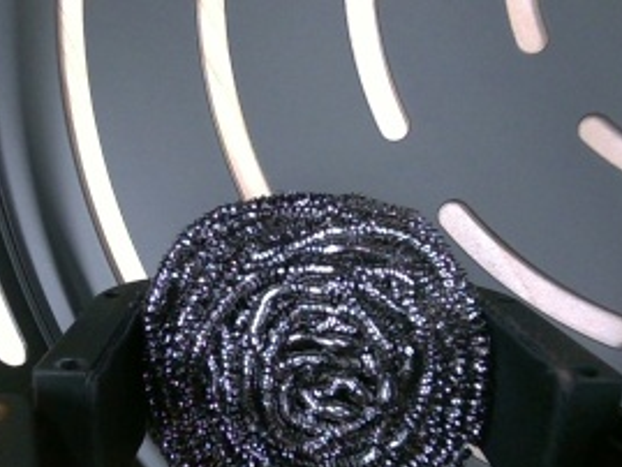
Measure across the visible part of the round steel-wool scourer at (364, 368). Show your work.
Physical span ≈ 4.6 cm
Opposite edges: (149, 368), (486, 368)
Span in the image = 486 − 149 = 337 px
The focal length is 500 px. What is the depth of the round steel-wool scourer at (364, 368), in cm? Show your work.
Distance = focal length × physical span ÷ span in the image = 500 × 4.6 ÷ 337 = 6.8 cm
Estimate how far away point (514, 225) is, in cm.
13.0
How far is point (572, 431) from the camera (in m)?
0.062
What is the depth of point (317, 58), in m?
0.136
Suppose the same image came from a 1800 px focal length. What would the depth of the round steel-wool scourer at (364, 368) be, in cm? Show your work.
Distance = focal length × physical span ÷ span in the image = 1800 × 4.6 ÷ 337 = 24.6 cm
